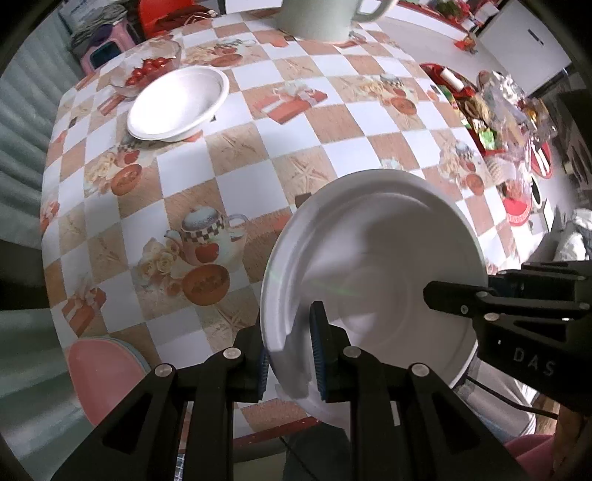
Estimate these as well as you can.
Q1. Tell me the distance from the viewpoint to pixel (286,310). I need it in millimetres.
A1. Somewhere near 88mm.

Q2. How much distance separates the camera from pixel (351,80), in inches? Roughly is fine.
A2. It's about 11in away.

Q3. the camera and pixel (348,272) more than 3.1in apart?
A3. Yes.

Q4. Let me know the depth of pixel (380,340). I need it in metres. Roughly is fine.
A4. Roughly 0.13m from the viewpoint.

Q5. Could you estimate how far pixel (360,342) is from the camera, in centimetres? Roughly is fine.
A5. Close to 12cm.

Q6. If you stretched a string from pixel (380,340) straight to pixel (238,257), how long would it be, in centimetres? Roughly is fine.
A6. Roughly 15cm in a straight line.

